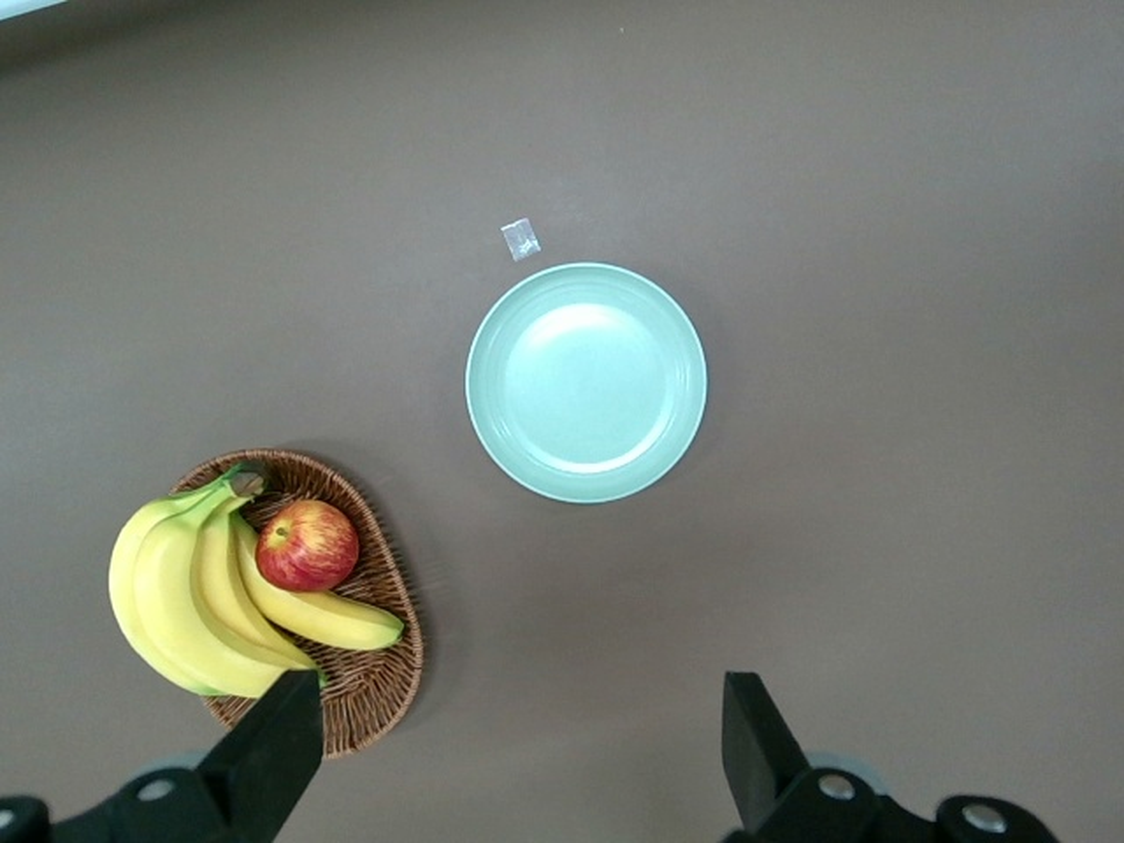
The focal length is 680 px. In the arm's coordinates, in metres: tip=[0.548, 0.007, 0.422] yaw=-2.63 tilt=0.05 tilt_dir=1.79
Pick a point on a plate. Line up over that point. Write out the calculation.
Plate: pixel (587, 364)
Where the gripper would land: (563, 433)
Error right in the image ≈ 0.022 m
Error up in the image ≈ 0.059 m
Image right, in the arm's axes = (cos(yaw), sin(yaw)) = (cos(-2.63), sin(-2.63)) = (-0.872, -0.490)
Image up, in the arm's axes = (-sin(yaw), cos(yaw)) = (0.490, -0.872)
Move = error right × image right + error up × image up = 0.022 × (-0.872, -0.490) + 0.059 × (0.490, -0.872) = (0.010, -0.062) m
Target = tip + move = (0.548, 0.007) + (0.010, -0.062) = (0.558, -0.055) m
Distance to move = √(0.010² + (-0.062)²) = 0.063 m
Lined up before the move (within 0.02 m)? 0.063 ≥ 0.02, so no
